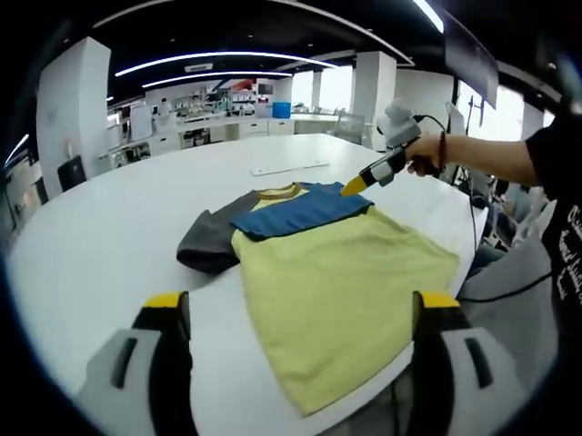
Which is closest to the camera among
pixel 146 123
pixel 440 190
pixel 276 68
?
pixel 440 190

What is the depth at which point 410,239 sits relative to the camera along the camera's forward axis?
344mm

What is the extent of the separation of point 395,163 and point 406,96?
5.60 meters

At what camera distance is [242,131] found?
2.25 metres

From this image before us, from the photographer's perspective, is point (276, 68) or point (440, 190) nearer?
point (440, 190)

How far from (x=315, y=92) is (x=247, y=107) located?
2563mm

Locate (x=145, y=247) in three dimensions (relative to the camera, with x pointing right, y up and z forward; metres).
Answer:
(-0.295, -0.065, 0.280)

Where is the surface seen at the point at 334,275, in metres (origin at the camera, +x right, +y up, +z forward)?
(0.051, -0.090, 0.268)

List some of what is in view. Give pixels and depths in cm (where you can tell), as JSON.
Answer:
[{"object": "white table", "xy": [110, 228]}, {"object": "dark grey sleeve", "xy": [207, 241], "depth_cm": 27.5}, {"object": "shirt", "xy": [342, 273], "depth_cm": 27.2}]

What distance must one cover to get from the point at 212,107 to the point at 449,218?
635.3cm

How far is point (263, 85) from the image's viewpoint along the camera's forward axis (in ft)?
15.07

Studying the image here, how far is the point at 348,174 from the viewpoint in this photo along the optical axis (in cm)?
63.0

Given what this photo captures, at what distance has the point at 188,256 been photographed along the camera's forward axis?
0.756ft

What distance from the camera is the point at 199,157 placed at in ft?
2.49

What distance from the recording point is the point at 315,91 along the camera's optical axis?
593.5 centimetres

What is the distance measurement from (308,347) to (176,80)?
25.417 ft

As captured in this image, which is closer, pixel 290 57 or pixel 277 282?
pixel 277 282

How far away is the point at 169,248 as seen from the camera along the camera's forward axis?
28.9 centimetres
